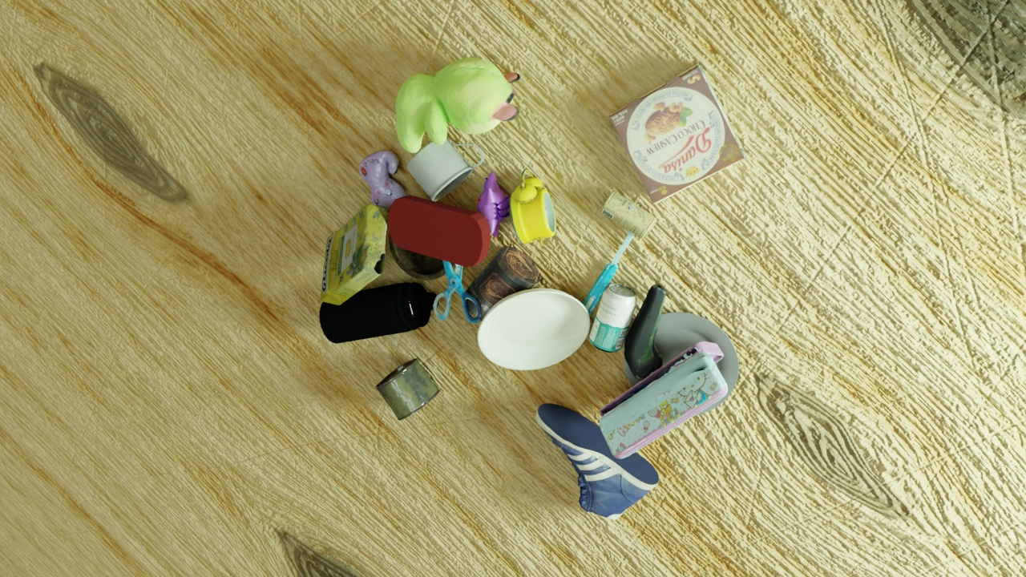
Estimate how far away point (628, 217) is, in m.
1.087
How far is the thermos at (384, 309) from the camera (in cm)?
127.7
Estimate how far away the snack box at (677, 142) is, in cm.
104.5
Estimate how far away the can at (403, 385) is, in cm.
131.0
